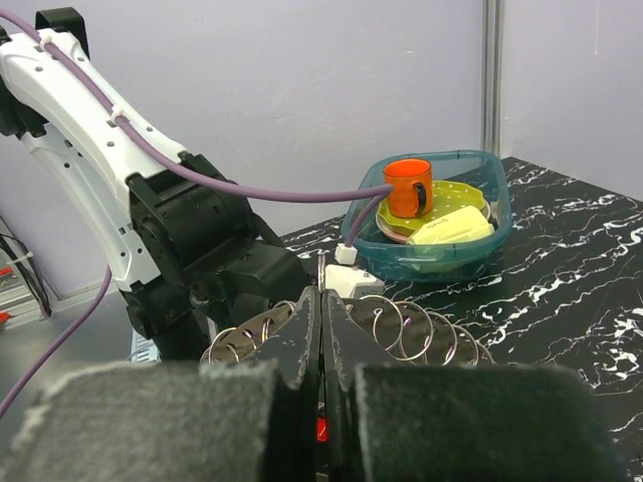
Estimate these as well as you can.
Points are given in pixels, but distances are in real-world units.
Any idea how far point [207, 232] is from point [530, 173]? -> I get 769 mm.
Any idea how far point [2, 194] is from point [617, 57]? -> I get 1043 mm.
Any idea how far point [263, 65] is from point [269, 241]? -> I get 493 mm.
